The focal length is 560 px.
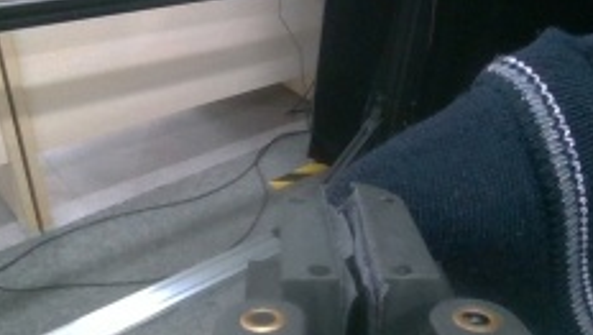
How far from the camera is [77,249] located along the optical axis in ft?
4.727

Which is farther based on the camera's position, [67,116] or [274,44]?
[274,44]

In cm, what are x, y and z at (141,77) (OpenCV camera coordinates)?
(-41.2, -23.6, 148.1)

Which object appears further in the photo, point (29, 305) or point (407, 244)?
point (29, 305)

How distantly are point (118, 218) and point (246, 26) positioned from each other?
66.6cm

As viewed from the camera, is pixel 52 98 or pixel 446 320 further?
pixel 52 98

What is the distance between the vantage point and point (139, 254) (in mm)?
1447

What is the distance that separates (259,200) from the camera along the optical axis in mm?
1691

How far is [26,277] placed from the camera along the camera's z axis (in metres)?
1.339

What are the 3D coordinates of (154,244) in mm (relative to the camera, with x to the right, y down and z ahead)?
(-384, 209, 1483)

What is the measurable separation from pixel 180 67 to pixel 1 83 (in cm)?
47.1

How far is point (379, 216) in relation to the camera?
100mm

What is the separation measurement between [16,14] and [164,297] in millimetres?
700

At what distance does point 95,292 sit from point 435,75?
3.387 ft

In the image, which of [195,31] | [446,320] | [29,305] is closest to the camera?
[446,320]

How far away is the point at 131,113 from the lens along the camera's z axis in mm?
1513

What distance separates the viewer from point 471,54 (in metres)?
1.421

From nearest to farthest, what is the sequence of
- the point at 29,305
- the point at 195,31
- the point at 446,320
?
1. the point at 446,320
2. the point at 29,305
3. the point at 195,31

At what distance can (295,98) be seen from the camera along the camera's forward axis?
7.429 ft

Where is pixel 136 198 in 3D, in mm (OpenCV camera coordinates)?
(-477, 93, 1640)

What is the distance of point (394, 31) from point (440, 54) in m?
0.138

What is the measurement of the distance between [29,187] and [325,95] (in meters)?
0.817

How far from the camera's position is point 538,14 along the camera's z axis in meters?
1.277
